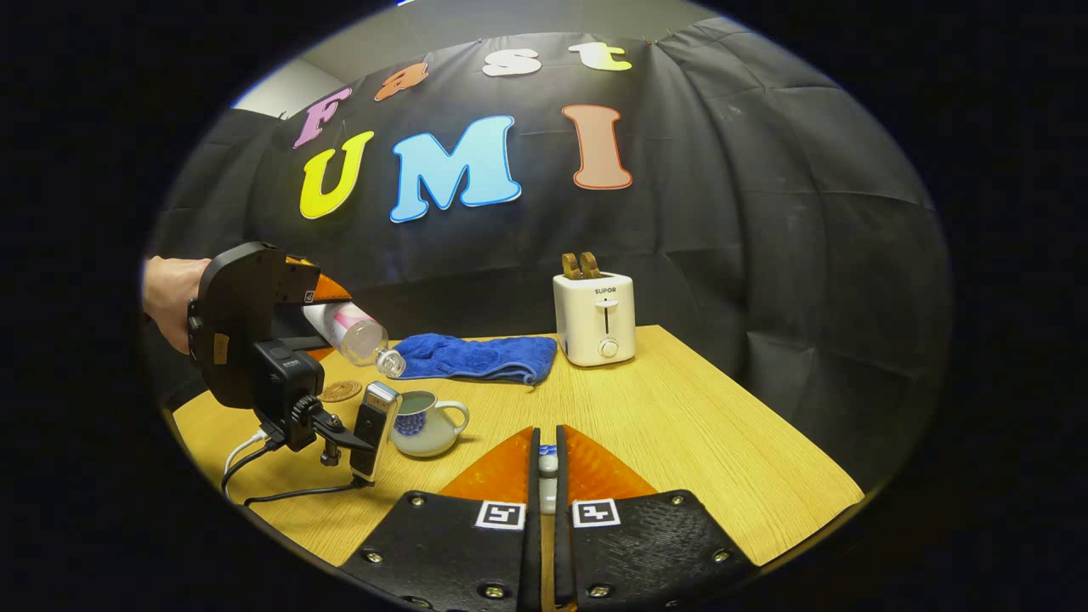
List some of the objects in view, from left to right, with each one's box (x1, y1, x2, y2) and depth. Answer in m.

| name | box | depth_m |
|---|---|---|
| brown round coaster | [317, 381, 362, 402] | 0.377 |
| white ceramic mug | [390, 390, 469, 457] | 0.230 |
| colorful letter | [390, 116, 521, 223] | 0.563 |
| blue towel | [395, 333, 558, 386] | 0.430 |
| white toaster | [553, 271, 635, 366] | 0.432 |
| colorful letter | [562, 105, 633, 190] | 0.582 |

